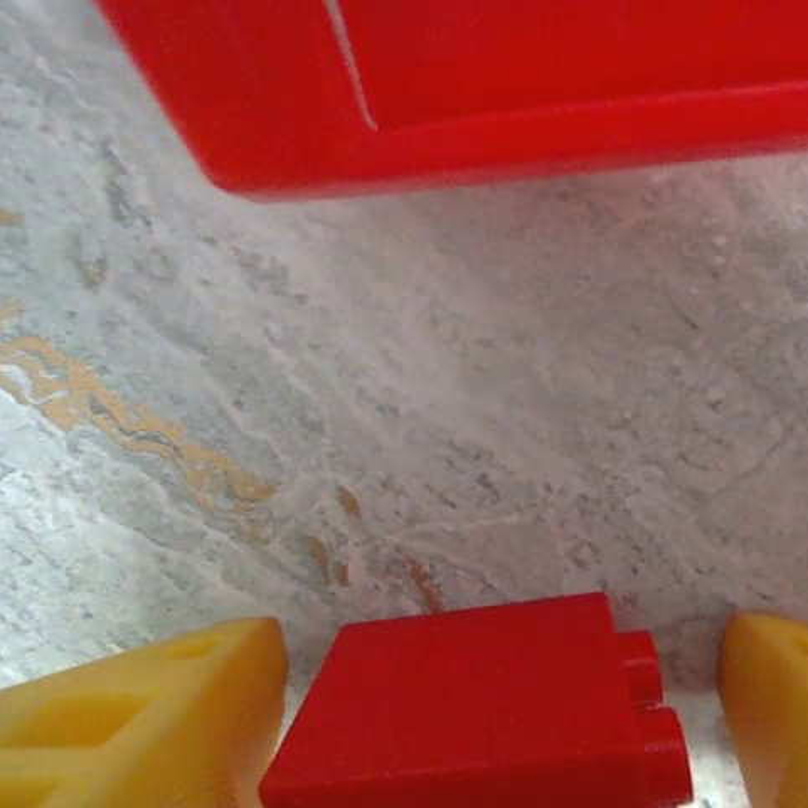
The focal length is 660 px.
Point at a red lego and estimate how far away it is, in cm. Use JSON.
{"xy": [522, 706], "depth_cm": 7.0}
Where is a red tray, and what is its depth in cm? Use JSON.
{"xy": [293, 96], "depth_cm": 4.7}
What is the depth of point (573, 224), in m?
0.083
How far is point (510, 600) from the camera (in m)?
0.093
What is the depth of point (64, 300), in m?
0.089
